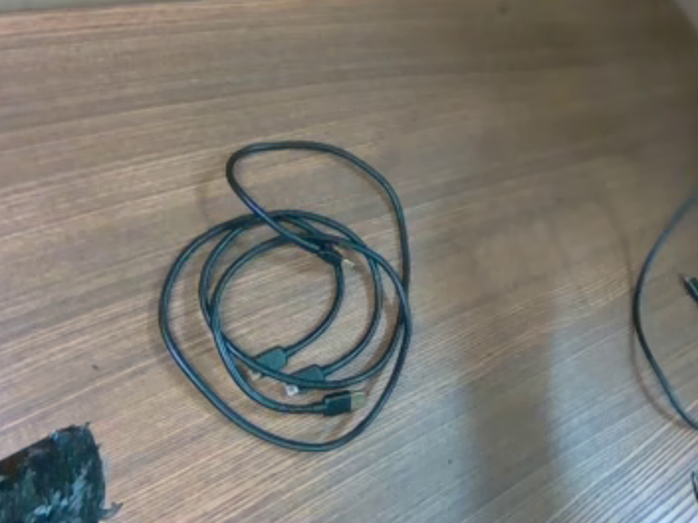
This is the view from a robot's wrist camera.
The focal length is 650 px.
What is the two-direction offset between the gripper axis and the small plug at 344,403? Shift 5.0 centimetres left and 22.0 centimetres down.
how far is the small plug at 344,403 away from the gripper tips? 35.4 centimetres, roughly.
